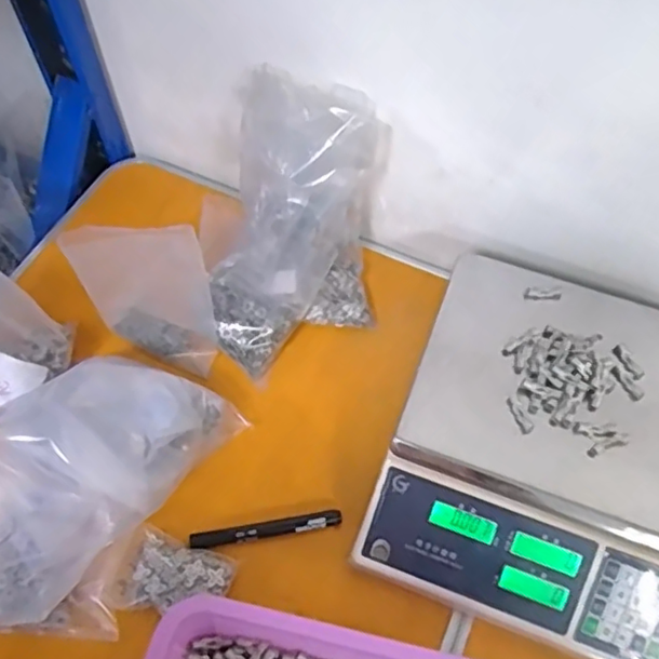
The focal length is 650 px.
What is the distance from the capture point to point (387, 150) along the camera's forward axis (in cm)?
66.6

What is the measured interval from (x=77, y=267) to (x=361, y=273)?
30.6 centimetres

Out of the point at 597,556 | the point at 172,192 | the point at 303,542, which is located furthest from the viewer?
the point at 172,192

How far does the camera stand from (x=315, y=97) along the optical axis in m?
0.63

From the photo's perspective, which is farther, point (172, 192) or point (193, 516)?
point (172, 192)

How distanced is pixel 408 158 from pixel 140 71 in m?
0.36

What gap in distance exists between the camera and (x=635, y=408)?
0.58m

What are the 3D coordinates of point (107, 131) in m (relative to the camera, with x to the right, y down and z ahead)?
(-0.278, -0.249, 0.821)

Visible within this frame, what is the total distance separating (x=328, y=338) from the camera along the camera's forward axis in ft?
2.36

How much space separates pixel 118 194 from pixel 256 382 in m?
0.30

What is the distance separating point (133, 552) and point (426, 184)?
0.46 meters

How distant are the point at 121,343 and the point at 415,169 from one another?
1.206 ft

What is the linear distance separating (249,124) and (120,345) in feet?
0.91

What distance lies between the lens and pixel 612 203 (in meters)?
0.60

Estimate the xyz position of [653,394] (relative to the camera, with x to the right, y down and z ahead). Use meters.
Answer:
(0.288, 0.058, 0.583)

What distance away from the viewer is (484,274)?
2.126 feet

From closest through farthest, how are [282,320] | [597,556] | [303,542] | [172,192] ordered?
[597,556] < [303,542] < [282,320] < [172,192]

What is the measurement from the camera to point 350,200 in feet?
2.29

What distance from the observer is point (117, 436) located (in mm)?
602

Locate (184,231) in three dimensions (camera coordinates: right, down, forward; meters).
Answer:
(-0.135, -0.091, 0.608)

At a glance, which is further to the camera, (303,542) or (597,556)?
(303,542)

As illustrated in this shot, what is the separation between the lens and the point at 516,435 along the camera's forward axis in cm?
57.2

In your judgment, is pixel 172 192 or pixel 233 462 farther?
pixel 172 192
